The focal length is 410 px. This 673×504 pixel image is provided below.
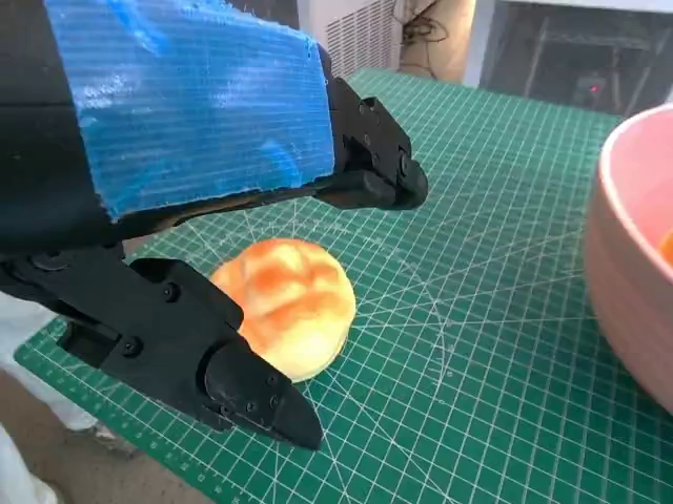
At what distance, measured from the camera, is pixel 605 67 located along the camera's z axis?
3.690 ft

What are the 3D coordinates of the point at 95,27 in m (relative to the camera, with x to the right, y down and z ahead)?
(-0.030, -0.029, 0.051)

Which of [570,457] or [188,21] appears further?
[570,457]

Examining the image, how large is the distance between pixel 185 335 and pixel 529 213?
0.881ft

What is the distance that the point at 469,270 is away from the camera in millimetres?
255

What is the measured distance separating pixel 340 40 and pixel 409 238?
1.57m

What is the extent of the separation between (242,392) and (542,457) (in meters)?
0.15

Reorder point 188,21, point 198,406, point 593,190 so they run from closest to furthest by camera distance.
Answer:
point 188,21 → point 198,406 → point 593,190

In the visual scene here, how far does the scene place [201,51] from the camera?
61 millimetres

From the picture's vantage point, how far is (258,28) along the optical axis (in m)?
0.07

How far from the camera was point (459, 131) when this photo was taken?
1.202 ft

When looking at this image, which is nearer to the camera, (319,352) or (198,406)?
(198,406)

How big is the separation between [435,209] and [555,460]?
0.17 meters

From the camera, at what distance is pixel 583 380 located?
0.666 feet

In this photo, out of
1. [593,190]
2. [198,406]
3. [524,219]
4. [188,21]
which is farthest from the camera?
[524,219]

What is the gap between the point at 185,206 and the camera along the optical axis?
6.3 centimetres

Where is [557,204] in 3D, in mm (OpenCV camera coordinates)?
(160, -36, 295)

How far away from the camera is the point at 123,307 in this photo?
7.4 cm

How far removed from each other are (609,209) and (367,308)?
12.9 cm

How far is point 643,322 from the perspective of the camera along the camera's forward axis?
14.5 centimetres

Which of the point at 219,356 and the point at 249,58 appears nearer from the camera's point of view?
the point at 249,58

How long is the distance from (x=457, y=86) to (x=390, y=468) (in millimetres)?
382

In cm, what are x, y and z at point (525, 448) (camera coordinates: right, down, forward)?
(8.4, 8.6, 18.2)
